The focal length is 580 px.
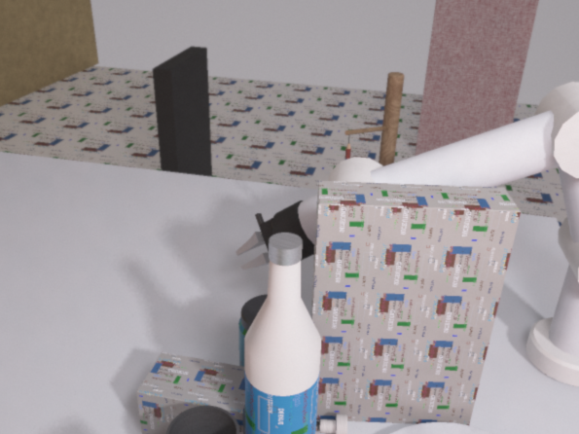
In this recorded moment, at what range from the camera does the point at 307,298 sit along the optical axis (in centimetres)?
94.8

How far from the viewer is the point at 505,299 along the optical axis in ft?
3.146

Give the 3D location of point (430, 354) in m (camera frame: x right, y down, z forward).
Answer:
(0.163, 0.159, 0.670)

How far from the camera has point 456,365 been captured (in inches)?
26.64

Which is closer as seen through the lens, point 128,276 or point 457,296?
point 457,296

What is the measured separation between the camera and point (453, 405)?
707 millimetres

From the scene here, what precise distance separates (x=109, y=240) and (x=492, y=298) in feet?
2.375

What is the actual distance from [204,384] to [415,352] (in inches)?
9.67

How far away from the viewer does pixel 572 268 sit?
0.738 metres

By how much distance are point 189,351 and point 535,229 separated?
744mm

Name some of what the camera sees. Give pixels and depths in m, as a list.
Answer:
- bolt [334,426]: 0.692 m
- bottle [282,355]: 0.542 m
- box [189,389]: 0.668 m

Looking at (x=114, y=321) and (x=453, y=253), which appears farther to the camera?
(x=114, y=321)

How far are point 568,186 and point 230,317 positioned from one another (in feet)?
1.677

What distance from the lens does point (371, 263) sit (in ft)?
2.010

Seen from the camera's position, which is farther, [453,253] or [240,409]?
[240,409]

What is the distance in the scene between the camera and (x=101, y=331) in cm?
86.4

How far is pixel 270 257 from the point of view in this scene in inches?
20.57

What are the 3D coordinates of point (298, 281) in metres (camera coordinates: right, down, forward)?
(0.008, 0.059, 0.533)
